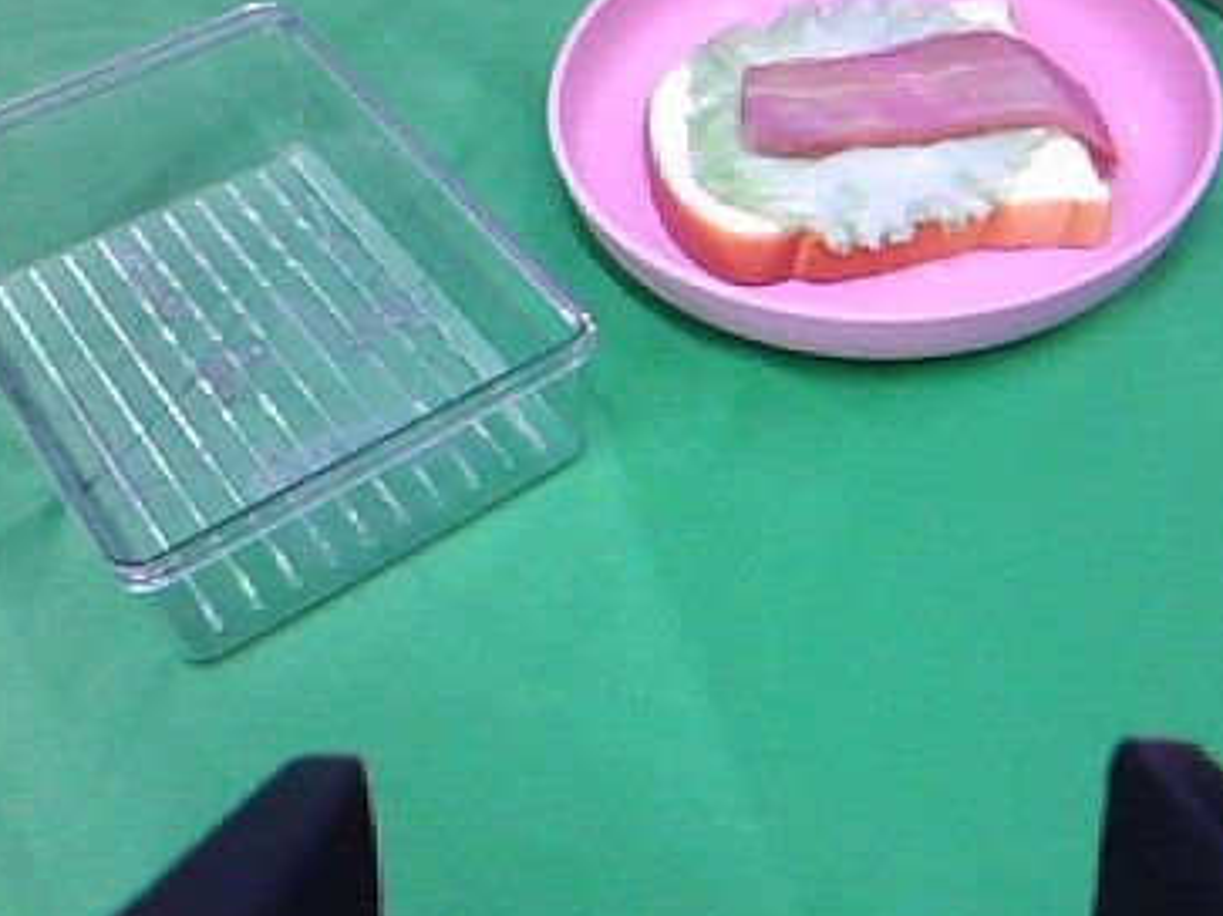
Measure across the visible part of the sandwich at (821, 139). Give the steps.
Real size ≈ 14.3 cm
Endpoints: (647, 163), (1094, 104)
Apparent size = √((1094 - 647)² + (163 - 104)²) = 451 px
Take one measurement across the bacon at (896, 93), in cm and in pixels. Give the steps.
Real size ≈ 11.2 cm
Endpoints: (742, 85), (1095, 104)
Apparent size = √((1095 - 742)² + (104 - 85)²) = 354 px
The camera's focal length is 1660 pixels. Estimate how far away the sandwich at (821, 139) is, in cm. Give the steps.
Depth = focal length × real size / apparent size = 1660 × 14.3 / 451 = 52.6 cm
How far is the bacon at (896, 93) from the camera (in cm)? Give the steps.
Depth = focal length × real size / apparent size = 1660 × 11.2 / 354 = 52.5 cm
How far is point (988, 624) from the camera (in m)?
0.430
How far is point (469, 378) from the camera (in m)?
0.490
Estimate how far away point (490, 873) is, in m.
0.389
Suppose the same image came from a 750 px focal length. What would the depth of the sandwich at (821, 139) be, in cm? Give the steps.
Depth = focal length × real size / apparent size = 750 × 14.3 / 451 = 23.8 cm
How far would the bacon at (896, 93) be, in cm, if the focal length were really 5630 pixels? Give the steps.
Depth = focal length × real size / apparent size = 5630 × 11.2 / 354 = 178.1 cm
